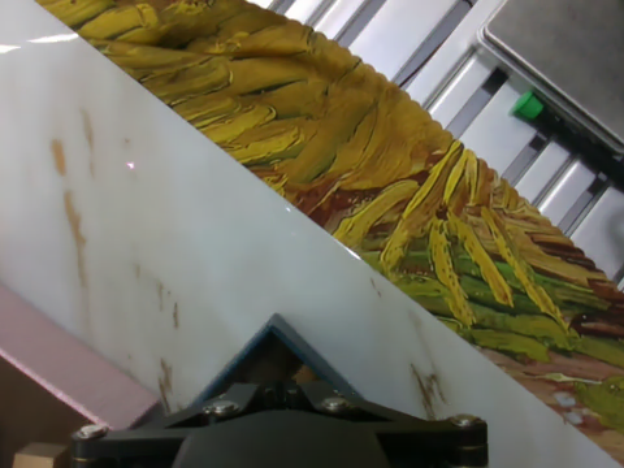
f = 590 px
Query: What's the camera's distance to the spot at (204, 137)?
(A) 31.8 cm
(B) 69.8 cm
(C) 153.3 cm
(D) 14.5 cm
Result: (A)
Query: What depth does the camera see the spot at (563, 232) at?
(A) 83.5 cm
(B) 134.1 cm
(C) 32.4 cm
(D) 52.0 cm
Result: (C)
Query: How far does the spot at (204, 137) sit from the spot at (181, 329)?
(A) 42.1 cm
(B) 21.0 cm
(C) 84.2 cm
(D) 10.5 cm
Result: (D)
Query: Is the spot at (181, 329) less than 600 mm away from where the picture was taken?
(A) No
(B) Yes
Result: (B)
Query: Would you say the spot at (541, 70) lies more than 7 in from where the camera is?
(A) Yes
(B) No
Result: (A)
